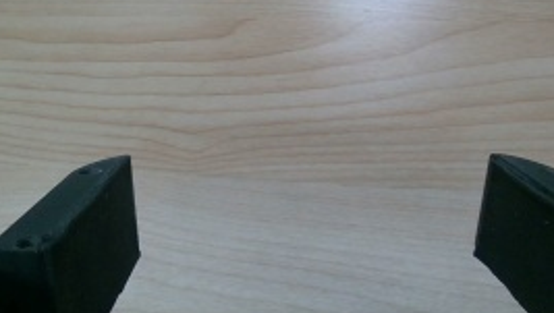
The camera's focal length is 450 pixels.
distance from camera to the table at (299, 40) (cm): 19.7
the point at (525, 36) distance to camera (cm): 18.9
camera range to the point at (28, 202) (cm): 16.0
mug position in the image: No mug in this image.
